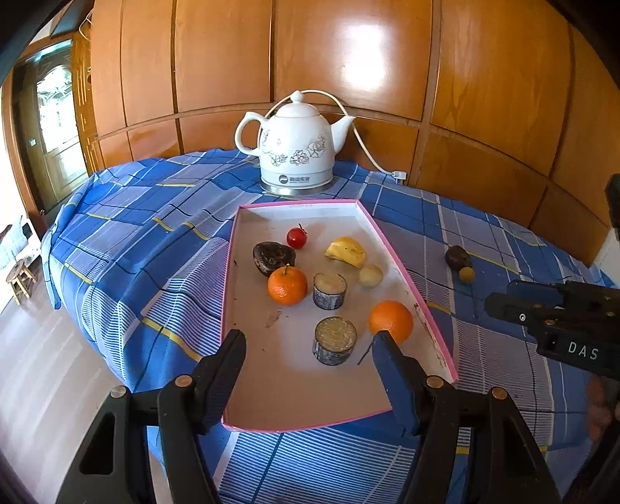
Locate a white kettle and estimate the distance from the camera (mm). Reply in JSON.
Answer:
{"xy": [297, 155], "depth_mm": 376}

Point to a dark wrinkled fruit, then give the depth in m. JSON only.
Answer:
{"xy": [272, 256], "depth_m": 0.252}

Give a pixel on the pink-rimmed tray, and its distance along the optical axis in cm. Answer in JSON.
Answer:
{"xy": [228, 294], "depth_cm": 22.5}

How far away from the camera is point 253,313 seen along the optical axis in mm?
231

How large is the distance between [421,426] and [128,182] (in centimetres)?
81.8

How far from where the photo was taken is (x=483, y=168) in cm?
41.8

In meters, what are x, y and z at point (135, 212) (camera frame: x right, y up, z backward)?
(-0.370, 0.123, -0.399)

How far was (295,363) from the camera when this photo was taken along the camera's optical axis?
19.4cm

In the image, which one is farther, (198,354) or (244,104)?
(244,104)

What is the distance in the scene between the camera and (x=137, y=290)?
0.734 ft

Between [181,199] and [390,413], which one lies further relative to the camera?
[181,199]

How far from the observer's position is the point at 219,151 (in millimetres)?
635

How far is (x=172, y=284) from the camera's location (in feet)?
0.823

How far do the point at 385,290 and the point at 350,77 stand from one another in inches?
19.04

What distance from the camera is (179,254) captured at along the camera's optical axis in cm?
28.8

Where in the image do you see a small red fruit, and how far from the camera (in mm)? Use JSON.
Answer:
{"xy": [297, 237], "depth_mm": 295}

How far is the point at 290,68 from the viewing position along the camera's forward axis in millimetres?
425

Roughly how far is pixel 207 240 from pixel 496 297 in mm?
347

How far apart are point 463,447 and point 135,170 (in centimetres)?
96.6

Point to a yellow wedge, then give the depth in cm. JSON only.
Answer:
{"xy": [345, 252], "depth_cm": 26.8}

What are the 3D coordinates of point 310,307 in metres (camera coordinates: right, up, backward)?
(0.002, -0.038, -0.238)

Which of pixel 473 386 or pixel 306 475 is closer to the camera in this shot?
pixel 306 475

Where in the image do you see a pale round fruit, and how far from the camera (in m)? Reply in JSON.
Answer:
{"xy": [371, 275], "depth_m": 0.248}
